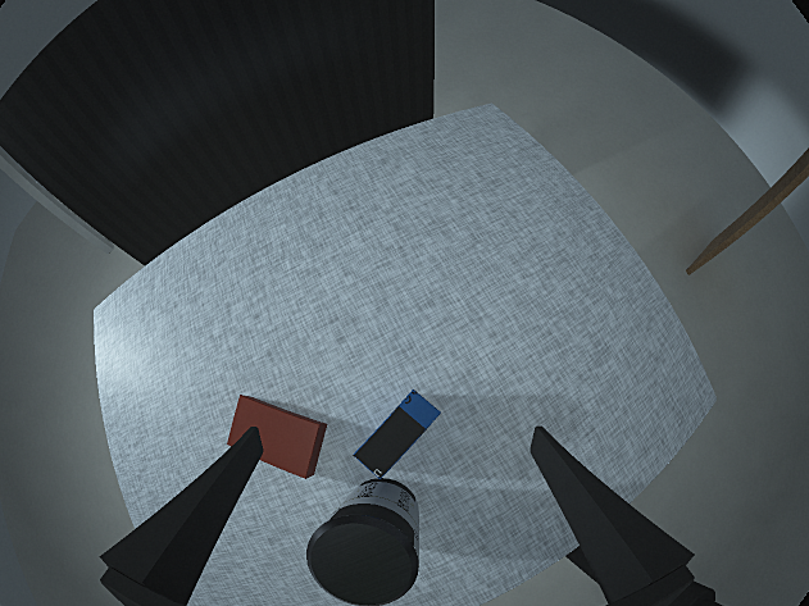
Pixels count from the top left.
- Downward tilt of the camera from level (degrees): 69 degrees
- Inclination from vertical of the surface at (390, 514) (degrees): 0 degrees
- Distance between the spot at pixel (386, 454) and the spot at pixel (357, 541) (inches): 3.3 in
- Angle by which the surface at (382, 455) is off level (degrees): 0 degrees
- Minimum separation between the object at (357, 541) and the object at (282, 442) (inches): 1.6 in
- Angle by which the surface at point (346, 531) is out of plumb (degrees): 89 degrees
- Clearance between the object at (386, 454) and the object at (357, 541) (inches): 0.3 in
